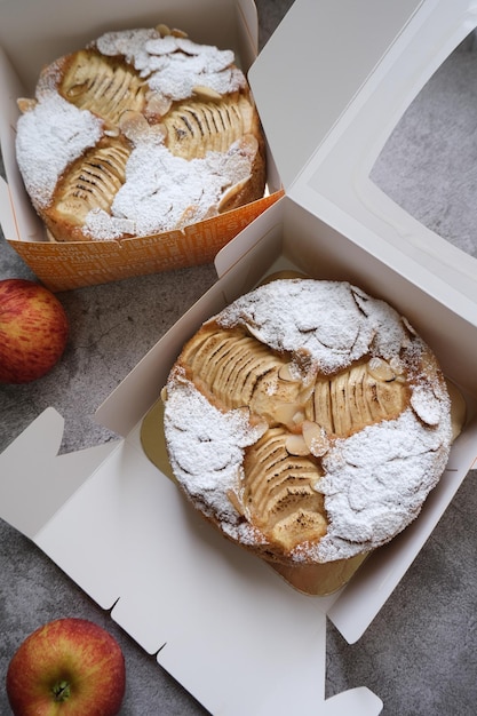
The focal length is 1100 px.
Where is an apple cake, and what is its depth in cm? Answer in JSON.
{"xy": [307, 422], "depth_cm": 67.5}
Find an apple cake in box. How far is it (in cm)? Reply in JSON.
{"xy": [140, 136], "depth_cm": 74.4}
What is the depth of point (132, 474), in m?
0.751
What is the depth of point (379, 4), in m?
0.655
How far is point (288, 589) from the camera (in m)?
0.729
